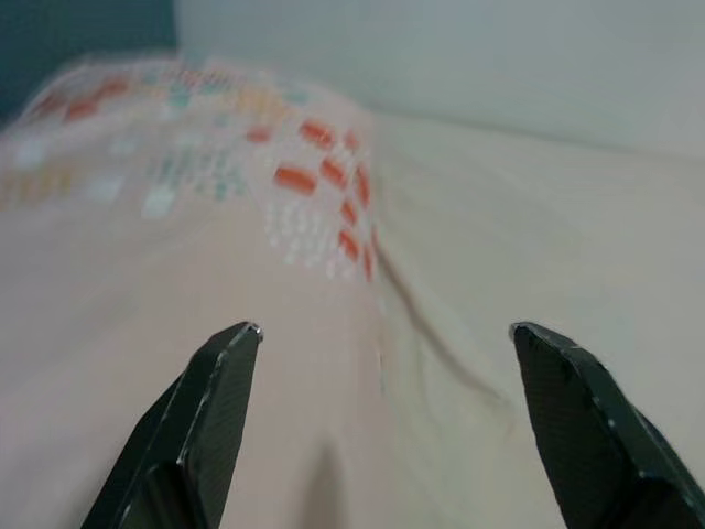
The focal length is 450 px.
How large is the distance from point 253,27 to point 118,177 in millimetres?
676

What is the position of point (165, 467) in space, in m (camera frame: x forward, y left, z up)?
(0.067, 0.029, -0.031)

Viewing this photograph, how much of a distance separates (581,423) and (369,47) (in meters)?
0.863

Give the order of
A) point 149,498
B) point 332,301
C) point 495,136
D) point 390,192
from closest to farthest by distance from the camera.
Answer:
point 149,498 < point 332,301 < point 390,192 < point 495,136

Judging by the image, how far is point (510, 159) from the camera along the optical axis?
806 mm

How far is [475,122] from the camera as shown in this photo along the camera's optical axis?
35.06 inches

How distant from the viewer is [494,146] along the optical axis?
837mm

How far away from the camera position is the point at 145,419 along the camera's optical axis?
0.244ft

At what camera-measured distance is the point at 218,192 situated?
0.266 metres

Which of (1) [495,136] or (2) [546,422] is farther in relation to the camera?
(1) [495,136]

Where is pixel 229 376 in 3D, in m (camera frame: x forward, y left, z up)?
(0.090, 0.025, -0.023)

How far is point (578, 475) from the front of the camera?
8.0 centimetres

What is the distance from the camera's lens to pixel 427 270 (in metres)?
0.485

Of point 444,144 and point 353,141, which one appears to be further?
point 444,144

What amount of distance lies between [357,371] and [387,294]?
0.702ft

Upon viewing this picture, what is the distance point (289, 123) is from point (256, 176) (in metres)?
0.107

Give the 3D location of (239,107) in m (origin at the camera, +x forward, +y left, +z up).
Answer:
(0.370, 0.097, 0.129)

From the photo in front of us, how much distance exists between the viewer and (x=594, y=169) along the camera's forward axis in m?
0.825

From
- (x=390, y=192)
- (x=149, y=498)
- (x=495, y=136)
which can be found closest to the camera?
(x=149, y=498)

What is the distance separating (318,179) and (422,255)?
212mm

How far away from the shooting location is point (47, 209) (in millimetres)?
249

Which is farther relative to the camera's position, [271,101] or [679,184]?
[679,184]
